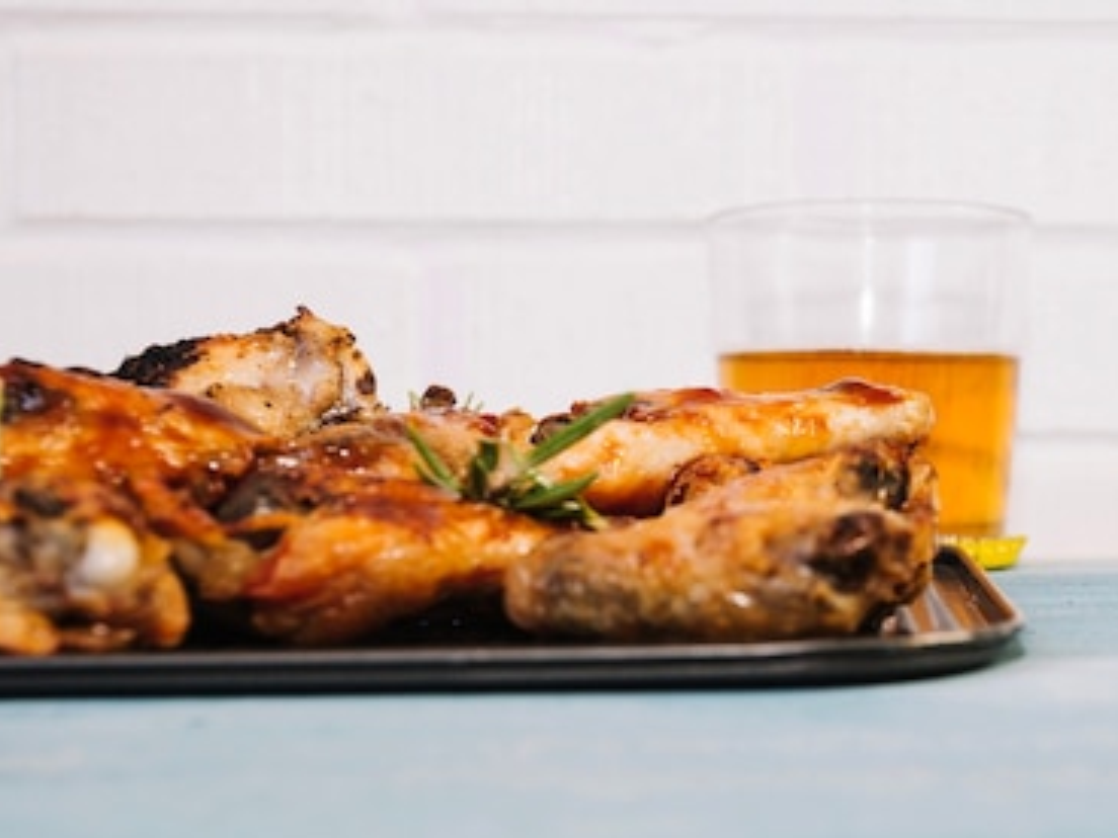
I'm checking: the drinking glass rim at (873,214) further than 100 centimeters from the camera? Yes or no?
No
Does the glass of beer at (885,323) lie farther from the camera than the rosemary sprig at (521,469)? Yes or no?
Yes
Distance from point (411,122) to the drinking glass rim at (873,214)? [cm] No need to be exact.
18
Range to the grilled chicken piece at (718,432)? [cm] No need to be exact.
63
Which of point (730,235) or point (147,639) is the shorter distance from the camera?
point (147,639)
